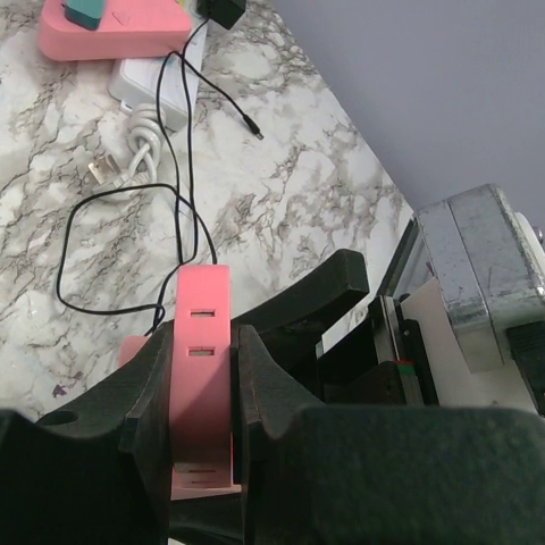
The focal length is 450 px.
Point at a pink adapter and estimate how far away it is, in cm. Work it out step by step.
Location: (136, 28)
Endpoints: (39, 30), (190, 30)
Size in the image = 190 - 39 = 151 px
Physical size ≈ 13.0 cm
Depth = focal length · physical size / size in the image = 450 · 13.0 / 151 = 38.7 cm
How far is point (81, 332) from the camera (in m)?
0.327
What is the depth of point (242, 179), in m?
0.489
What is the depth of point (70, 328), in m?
0.323
